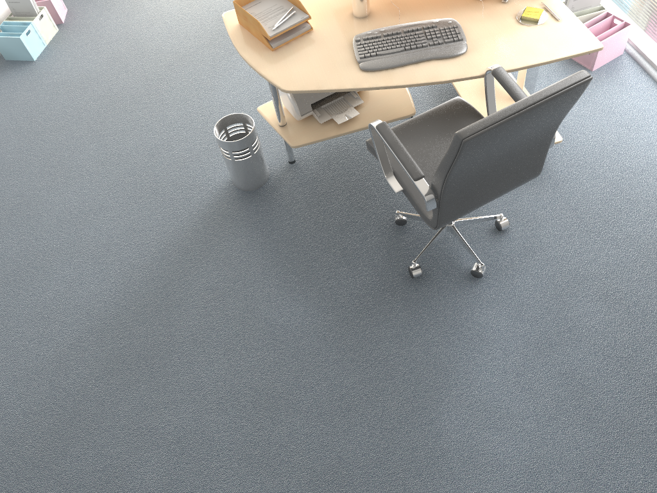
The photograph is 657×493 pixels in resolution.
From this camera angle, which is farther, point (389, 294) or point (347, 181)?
point (347, 181)

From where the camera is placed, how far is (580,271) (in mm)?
2552

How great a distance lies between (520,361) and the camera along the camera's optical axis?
235 centimetres

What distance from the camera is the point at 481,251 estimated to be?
2.68 m

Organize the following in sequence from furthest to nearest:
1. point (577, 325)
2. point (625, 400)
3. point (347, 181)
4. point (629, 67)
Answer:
point (629, 67)
point (347, 181)
point (577, 325)
point (625, 400)

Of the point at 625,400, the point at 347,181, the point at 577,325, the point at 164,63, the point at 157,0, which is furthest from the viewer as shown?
the point at 157,0

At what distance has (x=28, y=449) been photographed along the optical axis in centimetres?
239

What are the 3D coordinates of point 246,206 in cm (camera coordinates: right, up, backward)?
(-44, 21, -302)

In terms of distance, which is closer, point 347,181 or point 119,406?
point 119,406

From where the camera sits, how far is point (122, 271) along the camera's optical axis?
2.87 meters

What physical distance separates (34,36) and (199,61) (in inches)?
50.2

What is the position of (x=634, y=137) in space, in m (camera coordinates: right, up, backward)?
(1.60, 0.57, -2.97)

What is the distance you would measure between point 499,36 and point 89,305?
2261 mm

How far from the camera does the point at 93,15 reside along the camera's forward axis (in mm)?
4333

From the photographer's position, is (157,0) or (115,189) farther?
(157,0)

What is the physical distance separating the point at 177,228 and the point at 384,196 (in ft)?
3.61

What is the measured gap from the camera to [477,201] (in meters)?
2.15

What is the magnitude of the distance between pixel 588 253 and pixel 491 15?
3.80 feet

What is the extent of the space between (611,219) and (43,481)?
2.74m

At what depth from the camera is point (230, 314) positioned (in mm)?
2648

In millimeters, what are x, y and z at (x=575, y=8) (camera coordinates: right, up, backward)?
(1436, 1380, -3303)

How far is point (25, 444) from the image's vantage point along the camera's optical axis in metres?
2.40

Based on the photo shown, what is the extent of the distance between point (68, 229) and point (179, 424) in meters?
1.35
